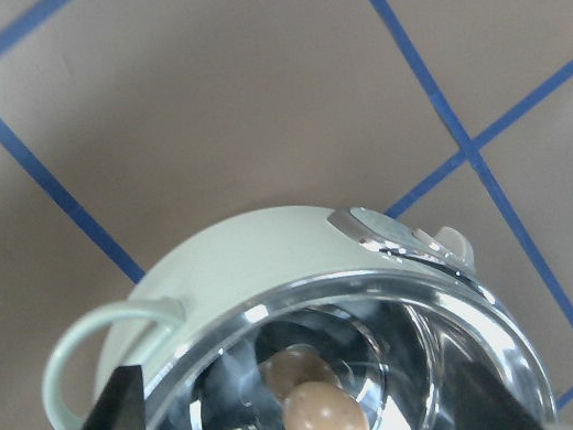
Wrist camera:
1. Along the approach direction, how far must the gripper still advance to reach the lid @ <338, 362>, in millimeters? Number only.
163
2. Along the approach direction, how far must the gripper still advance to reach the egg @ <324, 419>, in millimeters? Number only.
110
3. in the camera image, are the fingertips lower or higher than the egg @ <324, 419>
higher
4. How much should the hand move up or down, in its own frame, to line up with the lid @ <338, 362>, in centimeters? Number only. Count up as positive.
-7.0
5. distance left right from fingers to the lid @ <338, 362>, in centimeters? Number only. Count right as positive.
4.1
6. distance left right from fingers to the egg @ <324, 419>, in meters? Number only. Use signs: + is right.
0.025
